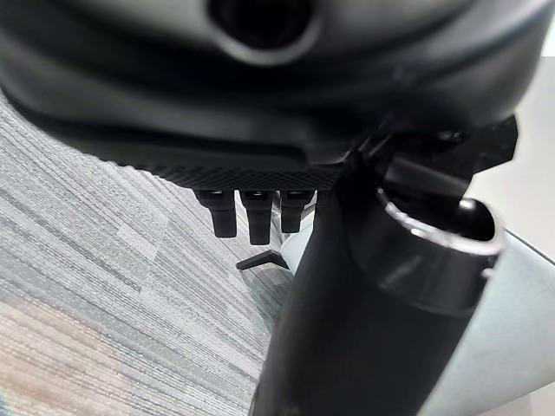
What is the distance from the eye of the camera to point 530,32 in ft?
0.151

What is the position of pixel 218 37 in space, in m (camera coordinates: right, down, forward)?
(-0.012, -0.029, 0.043)

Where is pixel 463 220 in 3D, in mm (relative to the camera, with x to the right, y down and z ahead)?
(42, 1, 64)

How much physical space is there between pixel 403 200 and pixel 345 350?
41 millimetres

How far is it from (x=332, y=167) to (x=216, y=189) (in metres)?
0.038

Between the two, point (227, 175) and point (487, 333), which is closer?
point (227, 175)

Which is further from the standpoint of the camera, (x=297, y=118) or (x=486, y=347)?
(x=486, y=347)

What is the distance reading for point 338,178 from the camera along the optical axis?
6.8 cm

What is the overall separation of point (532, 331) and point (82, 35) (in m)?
0.904

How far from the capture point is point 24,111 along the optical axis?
0.170 ft

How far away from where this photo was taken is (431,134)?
2.37 inches

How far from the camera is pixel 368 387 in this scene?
0.068 metres

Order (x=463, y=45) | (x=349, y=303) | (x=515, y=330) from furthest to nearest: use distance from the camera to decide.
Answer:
(x=515, y=330)
(x=349, y=303)
(x=463, y=45)

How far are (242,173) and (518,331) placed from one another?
86.2 cm

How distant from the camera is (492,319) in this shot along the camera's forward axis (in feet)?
2.177

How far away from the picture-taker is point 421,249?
0.057 m

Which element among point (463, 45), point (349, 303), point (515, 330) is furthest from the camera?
point (515, 330)

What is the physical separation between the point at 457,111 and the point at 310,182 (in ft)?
0.120

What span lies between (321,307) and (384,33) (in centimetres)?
6.1

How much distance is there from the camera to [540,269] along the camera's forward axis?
60.9cm

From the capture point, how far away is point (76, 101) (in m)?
0.049

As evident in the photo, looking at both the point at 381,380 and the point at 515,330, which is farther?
the point at 515,330

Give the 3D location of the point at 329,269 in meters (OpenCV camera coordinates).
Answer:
(0.010, 0.013, 0.069)
